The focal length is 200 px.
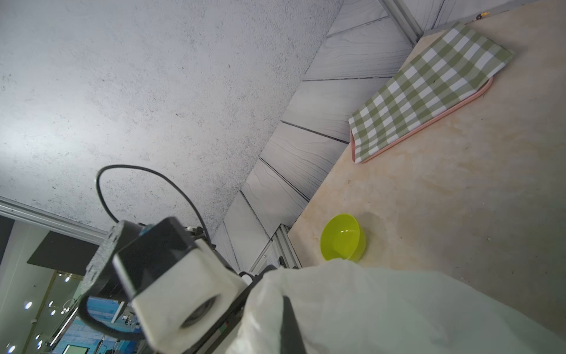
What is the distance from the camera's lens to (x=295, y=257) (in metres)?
0.598

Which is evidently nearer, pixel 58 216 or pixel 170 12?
pixel 170 12

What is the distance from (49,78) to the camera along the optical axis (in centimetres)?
48.2

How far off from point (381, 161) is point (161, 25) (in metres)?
0.630

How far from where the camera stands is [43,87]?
19.10 inches

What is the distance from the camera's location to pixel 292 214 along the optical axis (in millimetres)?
747

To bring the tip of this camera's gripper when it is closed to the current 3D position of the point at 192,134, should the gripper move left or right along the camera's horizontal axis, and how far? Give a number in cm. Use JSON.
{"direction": "left", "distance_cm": 25.9}

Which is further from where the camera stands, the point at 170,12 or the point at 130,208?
the point at 130,208

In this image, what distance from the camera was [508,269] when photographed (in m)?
0.249

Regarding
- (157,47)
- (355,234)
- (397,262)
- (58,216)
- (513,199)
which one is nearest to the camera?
(513,199)

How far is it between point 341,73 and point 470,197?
18.32 inches

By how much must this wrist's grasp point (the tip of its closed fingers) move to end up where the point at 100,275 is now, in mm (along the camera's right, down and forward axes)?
(-128, 7, 46)

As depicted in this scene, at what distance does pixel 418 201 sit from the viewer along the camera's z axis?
1.239 feet

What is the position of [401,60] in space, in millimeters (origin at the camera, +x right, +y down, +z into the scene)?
(382, -372, 619)

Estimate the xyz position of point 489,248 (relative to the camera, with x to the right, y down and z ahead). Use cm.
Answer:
(28.8, 7.6, 27.1)

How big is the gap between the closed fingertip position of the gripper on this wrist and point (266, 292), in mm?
9

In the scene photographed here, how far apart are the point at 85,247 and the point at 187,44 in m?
0.652

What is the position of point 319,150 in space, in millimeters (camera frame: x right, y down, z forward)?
(136, -121, 674)

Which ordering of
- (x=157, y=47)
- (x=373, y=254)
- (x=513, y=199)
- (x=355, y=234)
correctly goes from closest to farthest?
1. (x=513, y=199)
2. (x=373, y=254)
3. (x=355, y=234)
4. (x=157, y=47)

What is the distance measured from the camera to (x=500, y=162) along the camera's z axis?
0.300m

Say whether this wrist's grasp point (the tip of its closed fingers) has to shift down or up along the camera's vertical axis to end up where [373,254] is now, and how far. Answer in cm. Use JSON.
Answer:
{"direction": "down", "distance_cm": 7.5}

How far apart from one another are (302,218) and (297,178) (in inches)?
5.08

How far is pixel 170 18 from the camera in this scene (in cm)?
49.1

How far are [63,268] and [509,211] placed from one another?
1.073 meters

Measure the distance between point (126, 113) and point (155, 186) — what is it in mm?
205

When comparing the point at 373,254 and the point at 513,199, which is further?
the point at 373,254

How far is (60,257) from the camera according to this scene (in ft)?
2.007
